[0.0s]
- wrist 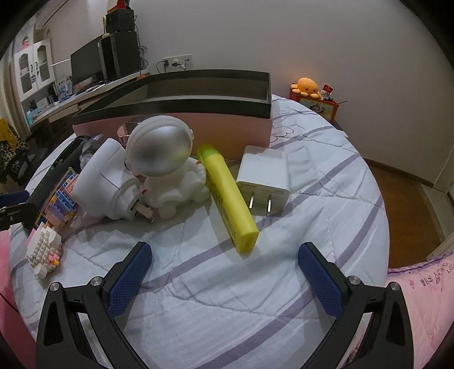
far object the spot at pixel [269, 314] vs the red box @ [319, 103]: red box @ [319, 103]
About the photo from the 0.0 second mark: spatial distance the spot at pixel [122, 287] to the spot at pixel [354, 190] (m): 0.197
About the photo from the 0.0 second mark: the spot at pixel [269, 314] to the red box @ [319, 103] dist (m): 1.216
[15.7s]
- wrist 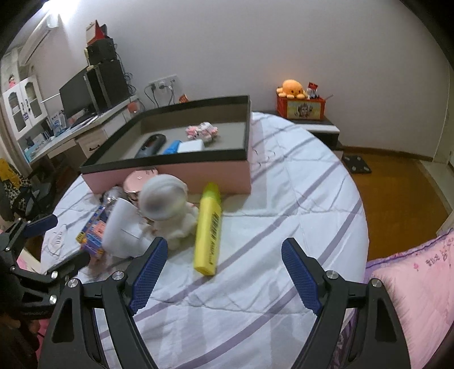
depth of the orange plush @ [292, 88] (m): 0.911
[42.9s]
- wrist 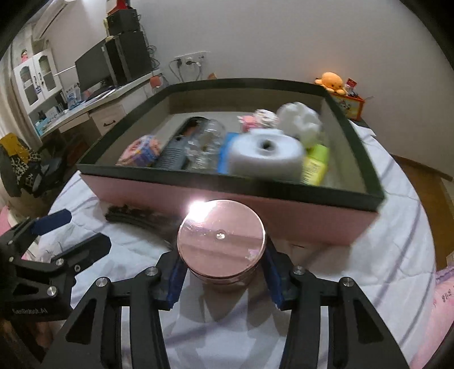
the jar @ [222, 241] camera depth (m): 0.083
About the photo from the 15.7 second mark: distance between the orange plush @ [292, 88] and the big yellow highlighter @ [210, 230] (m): 1.133
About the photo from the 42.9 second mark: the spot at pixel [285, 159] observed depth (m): 0.085
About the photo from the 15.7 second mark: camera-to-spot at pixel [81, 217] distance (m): 0.215
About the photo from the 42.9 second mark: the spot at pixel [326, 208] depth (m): 0.089
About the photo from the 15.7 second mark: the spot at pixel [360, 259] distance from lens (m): 0.121
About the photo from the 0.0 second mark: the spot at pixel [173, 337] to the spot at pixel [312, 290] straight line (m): 0.082
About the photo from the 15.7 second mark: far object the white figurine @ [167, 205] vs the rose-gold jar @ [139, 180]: rose-gold jar
